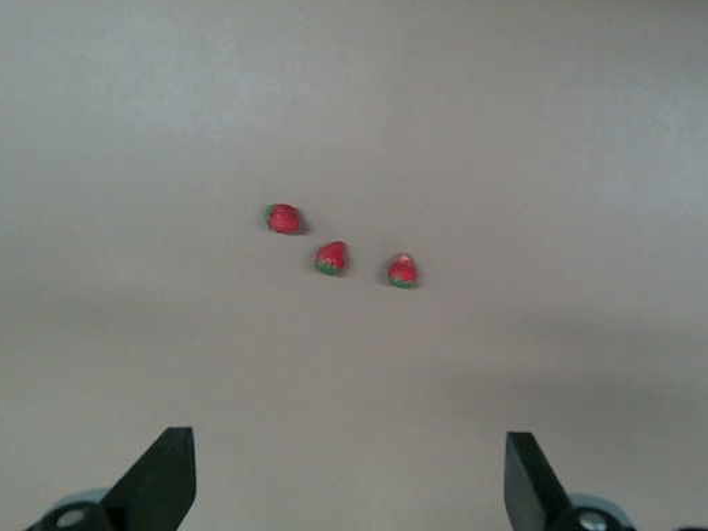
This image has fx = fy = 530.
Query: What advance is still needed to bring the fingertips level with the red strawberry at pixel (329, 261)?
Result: 40.1 centimetres
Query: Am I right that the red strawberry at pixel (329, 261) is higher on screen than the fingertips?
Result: yes
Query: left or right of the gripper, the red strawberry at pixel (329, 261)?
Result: left
